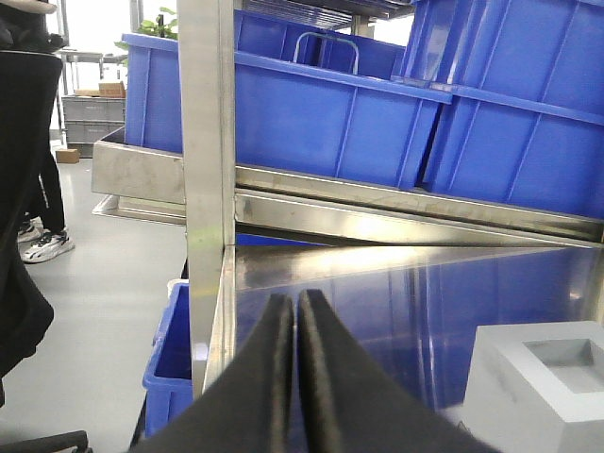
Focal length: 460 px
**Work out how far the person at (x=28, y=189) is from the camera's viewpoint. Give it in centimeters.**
81.5 cm

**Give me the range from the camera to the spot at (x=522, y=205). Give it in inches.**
29.7 in

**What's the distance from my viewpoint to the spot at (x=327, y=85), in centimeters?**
66.3 cm

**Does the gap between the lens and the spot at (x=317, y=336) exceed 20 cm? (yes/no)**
No

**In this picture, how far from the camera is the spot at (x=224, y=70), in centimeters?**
56.6 cm

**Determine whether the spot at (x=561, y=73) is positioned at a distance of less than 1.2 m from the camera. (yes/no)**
Yes

